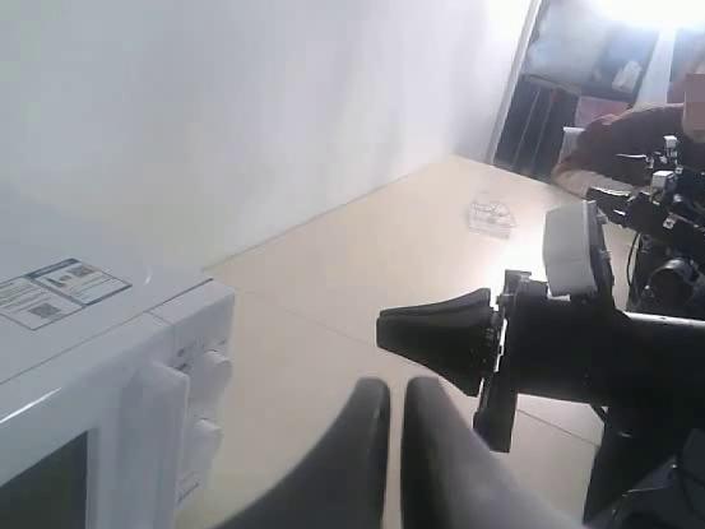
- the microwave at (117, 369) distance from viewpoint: 0.452m.
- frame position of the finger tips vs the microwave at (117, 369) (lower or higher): Lower.
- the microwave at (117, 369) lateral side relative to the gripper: Left.
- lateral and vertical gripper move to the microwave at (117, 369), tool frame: Left: 0.207m and down: 0.148m.
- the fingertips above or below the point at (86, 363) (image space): Below.
